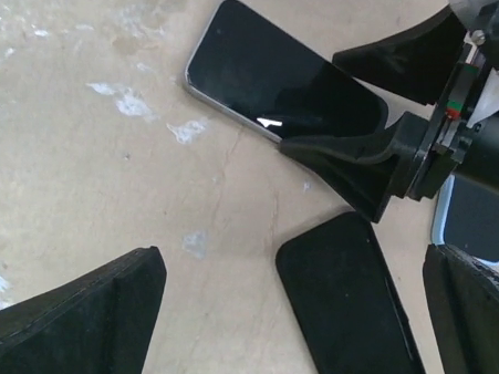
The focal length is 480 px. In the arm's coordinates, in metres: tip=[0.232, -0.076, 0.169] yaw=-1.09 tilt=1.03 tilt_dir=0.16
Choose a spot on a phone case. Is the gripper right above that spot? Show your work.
Phone case: pixel (475, 221)
Spot straight below the gripper: (183, 242)
Gap right in the picture ~ 0.230 m
Gap up in the picture ~ 0.015 m
Picture right, in the arm's axes = (cos(yaw), sin(yaw)) = (cos(-1.09), sin(-1.09)) = (0.462, -0.887)
Picture up, in the arm's axes = (-sin(yaw), cos(yaw)) = (0.887, 0.462)
Move = gap right * picture right + gap up * picture up = 0.230 * (0.462, -0.887) + 0.015 * (0.887, 0.462) = (0.120, -0.197) m
New position = tip + move = (0.232, -0.076) + (0.120, -0.197) = (0.352, -0.273) m
Distance to move = sqrt(0.120**2 + (-0.197)**2) = 0.231 m
Lined up (within 0.02 m)? 0.231 >= 0.02, so no
